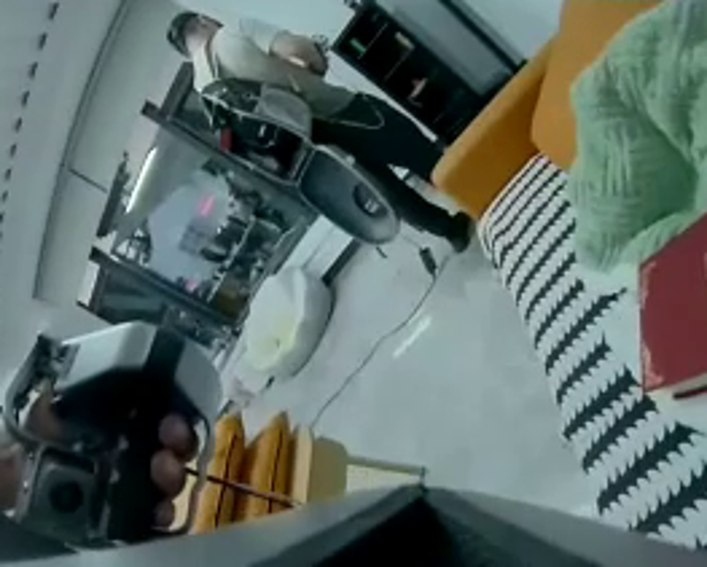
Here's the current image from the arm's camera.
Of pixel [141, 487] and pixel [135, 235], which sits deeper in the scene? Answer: pixel [135, 235]
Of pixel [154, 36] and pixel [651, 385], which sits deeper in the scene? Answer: pixel [154, 36]
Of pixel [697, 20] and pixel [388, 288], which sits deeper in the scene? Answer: pixel [388, 288]
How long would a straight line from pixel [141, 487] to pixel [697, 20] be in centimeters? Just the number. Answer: 64.2
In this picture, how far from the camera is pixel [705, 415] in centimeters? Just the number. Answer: 31.6
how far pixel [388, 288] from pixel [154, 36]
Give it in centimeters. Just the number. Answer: 254.1
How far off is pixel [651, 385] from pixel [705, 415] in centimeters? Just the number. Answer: 7.1
